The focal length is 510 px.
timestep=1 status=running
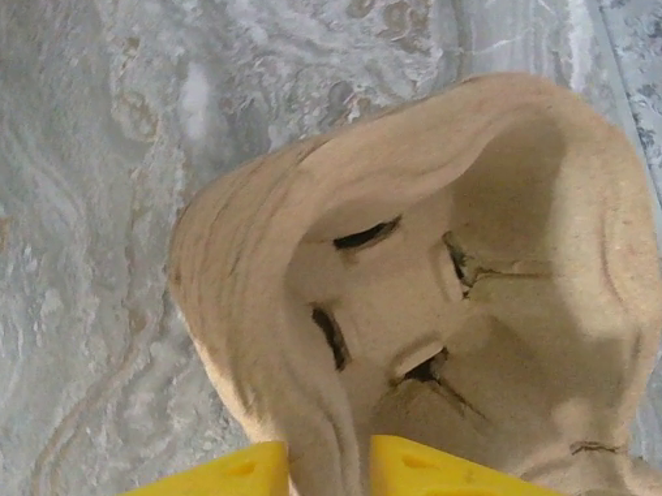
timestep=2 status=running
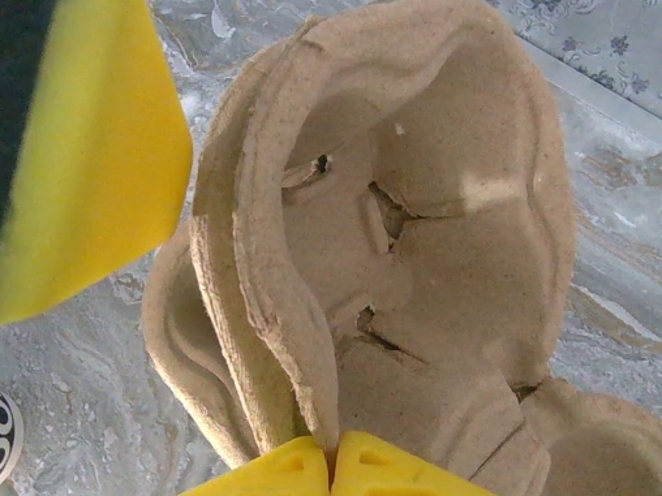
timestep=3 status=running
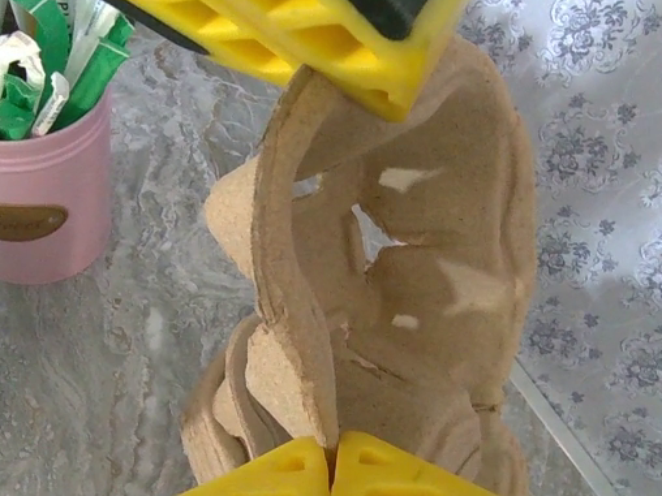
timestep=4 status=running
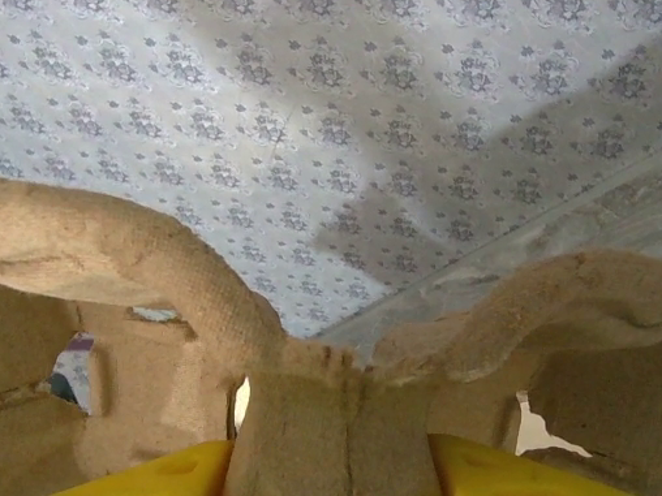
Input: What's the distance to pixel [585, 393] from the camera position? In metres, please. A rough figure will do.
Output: Around 0.12 meters.
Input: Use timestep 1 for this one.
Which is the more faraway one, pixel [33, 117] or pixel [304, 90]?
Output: Pixel [304, 90] lies farther out.
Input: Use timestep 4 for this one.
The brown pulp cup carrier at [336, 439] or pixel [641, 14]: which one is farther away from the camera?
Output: Pixel [641, 14], I'd say.
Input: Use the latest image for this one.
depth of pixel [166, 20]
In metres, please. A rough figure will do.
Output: Approximately 0.59 meters.
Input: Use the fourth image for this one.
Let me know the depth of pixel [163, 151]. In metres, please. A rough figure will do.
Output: I'd say 0.74 meters.
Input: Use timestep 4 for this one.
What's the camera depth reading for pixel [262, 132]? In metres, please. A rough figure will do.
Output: The camera is 0.69 meters from pixel [262, 132].
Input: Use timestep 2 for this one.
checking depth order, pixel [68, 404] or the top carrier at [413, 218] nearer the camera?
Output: The closer one is the top carrier at [413, 218].
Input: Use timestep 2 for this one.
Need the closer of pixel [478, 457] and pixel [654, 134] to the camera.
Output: The nearer one is pixel [478, 457].
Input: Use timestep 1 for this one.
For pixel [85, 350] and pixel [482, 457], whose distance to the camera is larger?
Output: Pixel [85, 350] sits farther back.
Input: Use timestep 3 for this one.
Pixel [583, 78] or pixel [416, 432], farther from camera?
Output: That would be pixel [583, 78].
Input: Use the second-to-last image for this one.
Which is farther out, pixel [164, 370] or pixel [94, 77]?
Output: Pixel [164, 370] is further away.
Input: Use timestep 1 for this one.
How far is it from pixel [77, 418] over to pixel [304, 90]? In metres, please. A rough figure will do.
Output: About 0.18 meters.
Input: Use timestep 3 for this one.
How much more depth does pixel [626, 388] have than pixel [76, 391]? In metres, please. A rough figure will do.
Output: 0.10 meters.
